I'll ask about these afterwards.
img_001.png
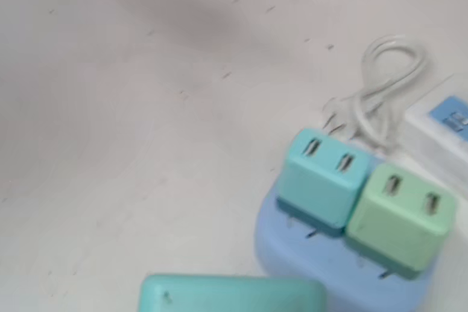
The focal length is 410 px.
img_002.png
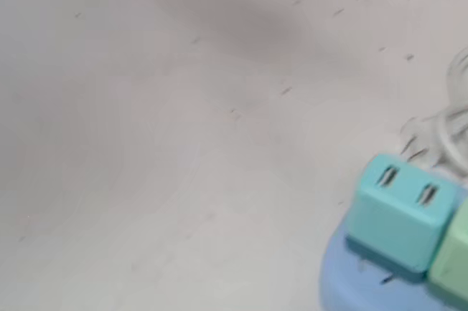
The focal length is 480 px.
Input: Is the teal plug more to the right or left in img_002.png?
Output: right
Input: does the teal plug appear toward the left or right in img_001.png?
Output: right
